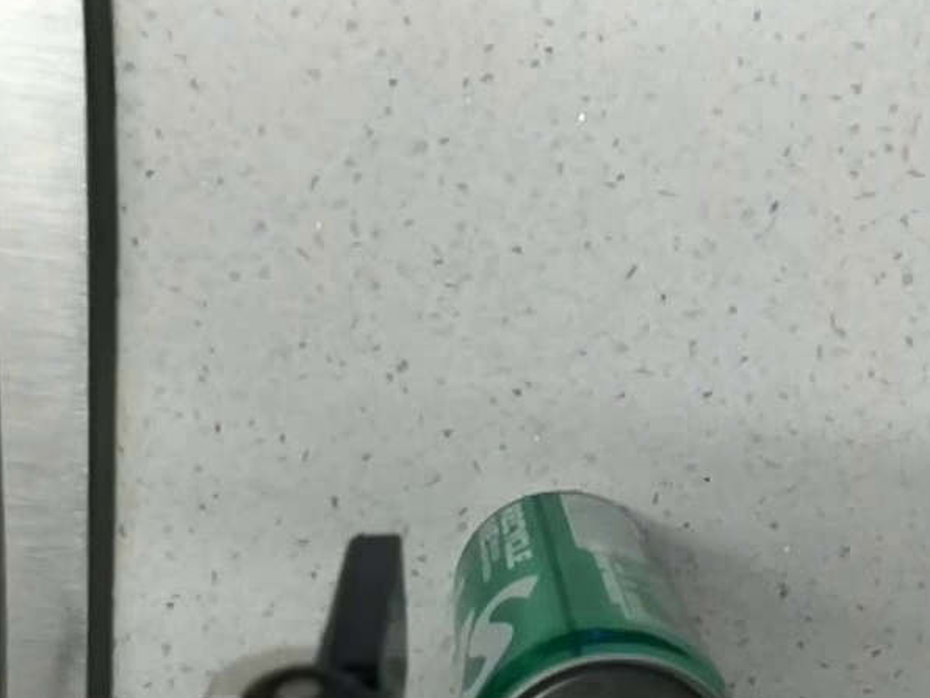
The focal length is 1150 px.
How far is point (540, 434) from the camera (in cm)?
31.0
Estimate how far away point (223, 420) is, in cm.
30.4
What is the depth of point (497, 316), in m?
0.301
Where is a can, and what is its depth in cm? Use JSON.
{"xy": [565, 584], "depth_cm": 23.9}
